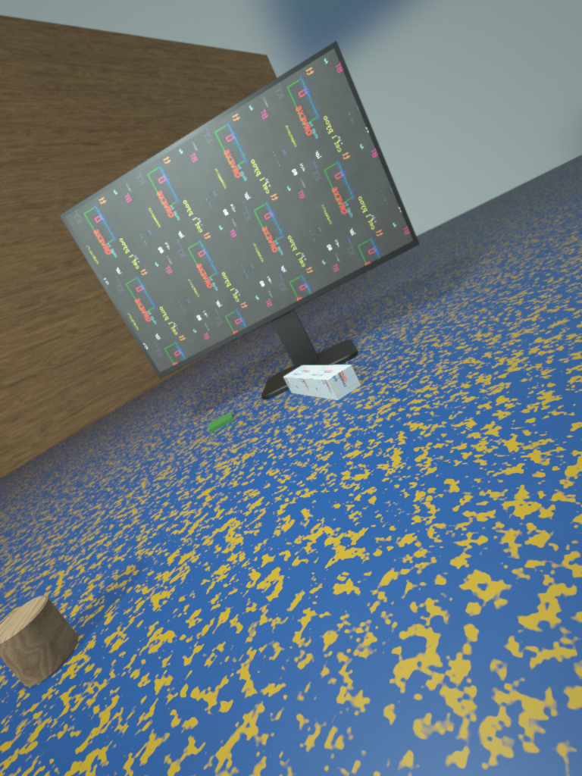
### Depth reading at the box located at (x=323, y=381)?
60.6 cm

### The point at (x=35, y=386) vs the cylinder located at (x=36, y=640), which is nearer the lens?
the cylinder located at (x=36, y=640)

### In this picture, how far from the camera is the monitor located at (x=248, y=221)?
80.0 cm

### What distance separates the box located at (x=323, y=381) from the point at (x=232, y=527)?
27.6 cm

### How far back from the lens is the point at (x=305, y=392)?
70.1 cm

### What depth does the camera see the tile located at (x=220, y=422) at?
79.9 cm

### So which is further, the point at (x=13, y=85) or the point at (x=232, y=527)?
the point at (x=13, y=85)

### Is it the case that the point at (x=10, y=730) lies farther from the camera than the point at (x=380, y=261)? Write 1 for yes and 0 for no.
0

